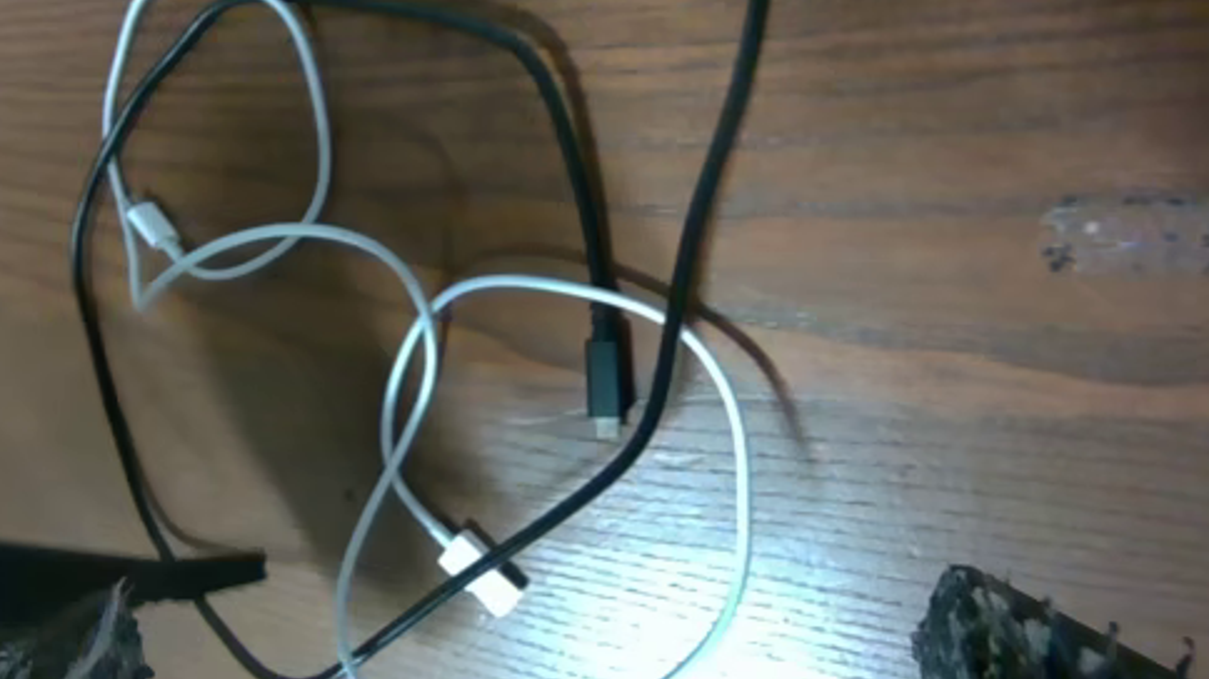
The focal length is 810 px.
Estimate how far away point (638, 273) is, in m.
0.214
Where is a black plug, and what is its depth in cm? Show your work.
Location: (608, 363)
Endpoints: (606, 307), (612, 437)
Span in pixels = sqrt((612 - 606)^2 + (437 - 307)^2) = 130 px
True span: about 3.6 cm
Distance = focal length * true span / span in pixels = 810 * 3.6 / 130 = 22.4 cm
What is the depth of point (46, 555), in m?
0.193
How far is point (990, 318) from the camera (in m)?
0.179
